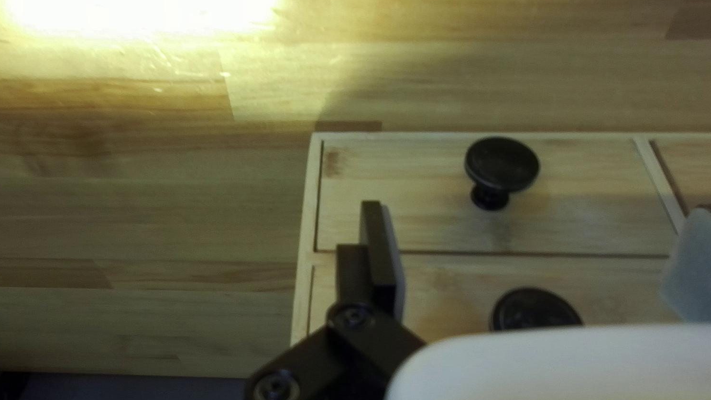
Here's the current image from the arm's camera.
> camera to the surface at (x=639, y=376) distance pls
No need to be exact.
7 cm
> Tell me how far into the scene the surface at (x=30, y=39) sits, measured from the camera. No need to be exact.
23 cm
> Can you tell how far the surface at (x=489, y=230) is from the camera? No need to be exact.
23 cm
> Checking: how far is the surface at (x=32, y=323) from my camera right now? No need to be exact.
46 cm
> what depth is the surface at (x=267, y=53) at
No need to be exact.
24 cm
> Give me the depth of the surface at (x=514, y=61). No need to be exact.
25 cm
